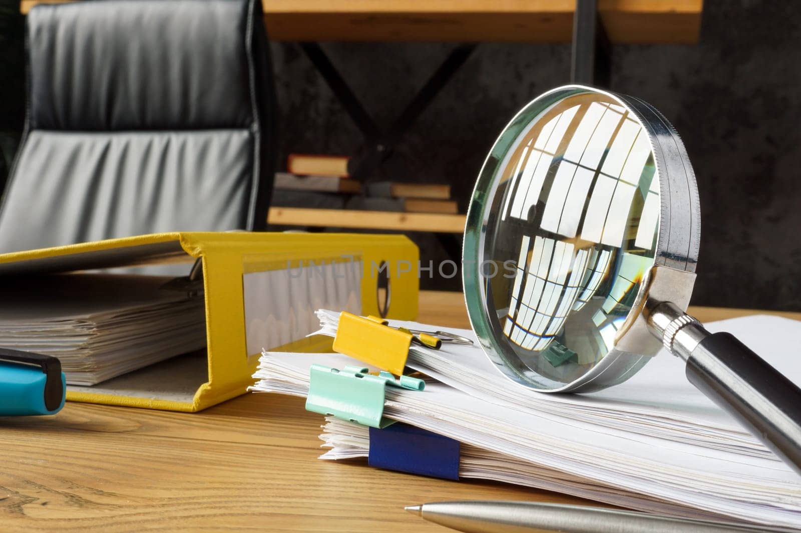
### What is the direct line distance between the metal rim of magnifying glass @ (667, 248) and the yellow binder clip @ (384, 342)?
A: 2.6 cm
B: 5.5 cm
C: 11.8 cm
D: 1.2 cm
C

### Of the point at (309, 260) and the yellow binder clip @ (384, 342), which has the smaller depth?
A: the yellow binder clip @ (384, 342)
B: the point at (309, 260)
A

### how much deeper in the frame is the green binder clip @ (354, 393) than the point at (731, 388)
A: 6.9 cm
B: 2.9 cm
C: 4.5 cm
A

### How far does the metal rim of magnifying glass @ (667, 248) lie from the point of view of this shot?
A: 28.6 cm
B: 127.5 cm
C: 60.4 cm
A

